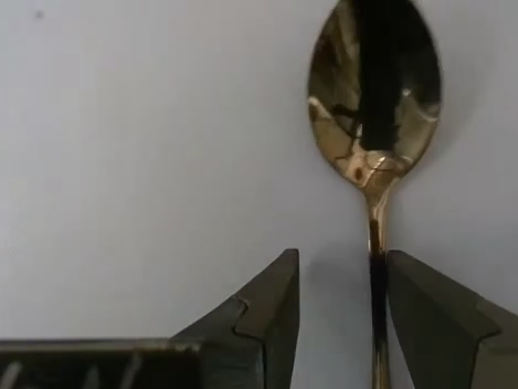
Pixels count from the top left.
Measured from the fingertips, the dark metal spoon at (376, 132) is 1.6 inches away.
